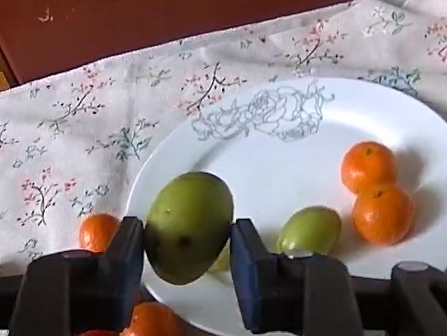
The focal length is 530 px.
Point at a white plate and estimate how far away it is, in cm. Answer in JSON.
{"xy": [262, 169], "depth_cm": 33.7}
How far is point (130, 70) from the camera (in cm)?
47.3
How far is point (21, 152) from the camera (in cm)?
43.8
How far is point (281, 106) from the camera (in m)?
0.370
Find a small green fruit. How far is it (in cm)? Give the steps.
Location: (309, 229)
Endpoints: (279, 231), (343, 231)
Span in the image = 343 − 279 = 64 px
Actual span ≈ 3.3 cm
Distance from the camera = focal length × actual span / span in the image = 530 × 3.3 / 64 = 27.3 cm
